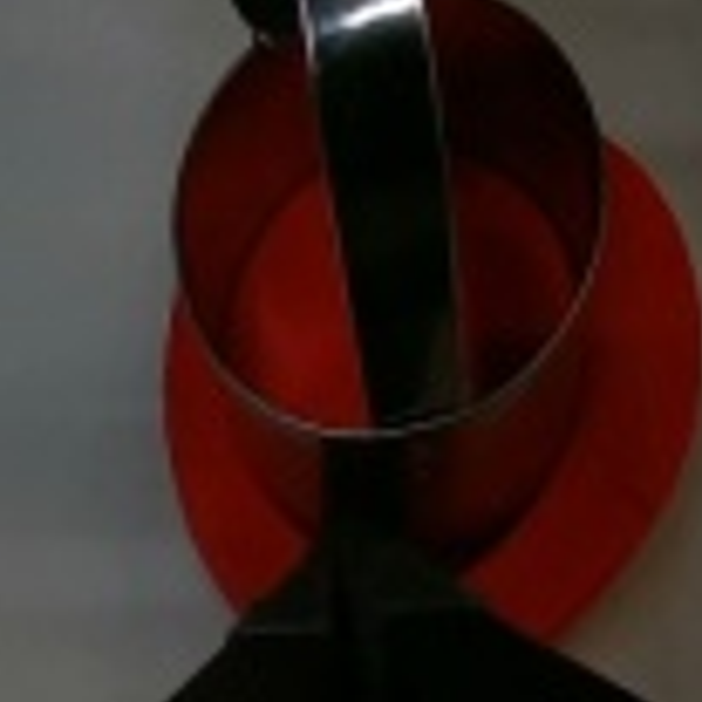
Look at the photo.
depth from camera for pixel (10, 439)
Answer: 167 mm, roughly.
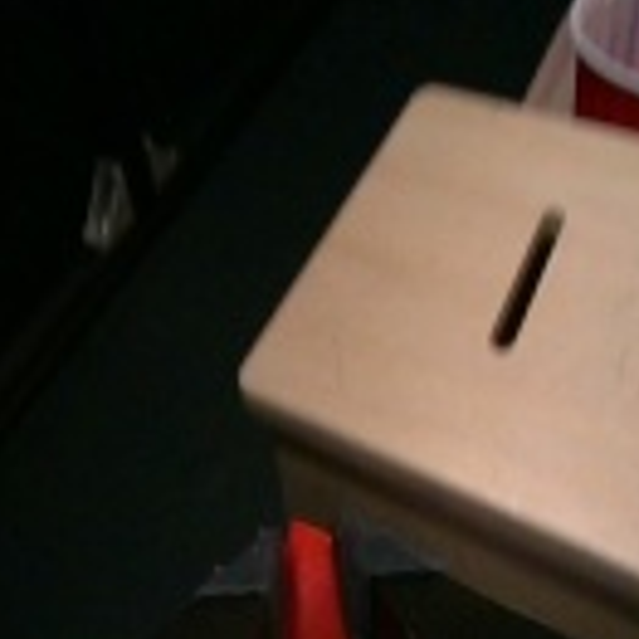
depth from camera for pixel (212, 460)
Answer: 379 mm, roughly.
